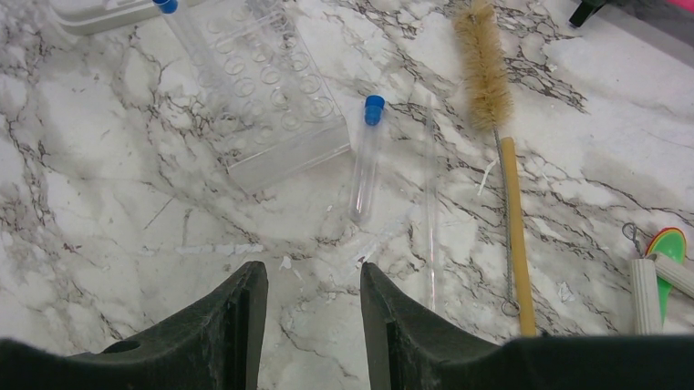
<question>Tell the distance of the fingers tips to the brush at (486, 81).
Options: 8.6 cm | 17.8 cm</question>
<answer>17.8 cm</answer>
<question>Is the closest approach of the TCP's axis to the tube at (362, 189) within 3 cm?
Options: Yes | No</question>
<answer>No</answer>
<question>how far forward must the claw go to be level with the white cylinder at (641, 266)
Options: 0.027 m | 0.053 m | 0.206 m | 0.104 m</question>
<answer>0.027 m</answer>
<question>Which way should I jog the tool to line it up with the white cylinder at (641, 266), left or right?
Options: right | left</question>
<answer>right</answer>
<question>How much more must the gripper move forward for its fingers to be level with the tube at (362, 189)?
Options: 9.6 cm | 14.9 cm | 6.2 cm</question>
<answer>9.6 cm</answer>
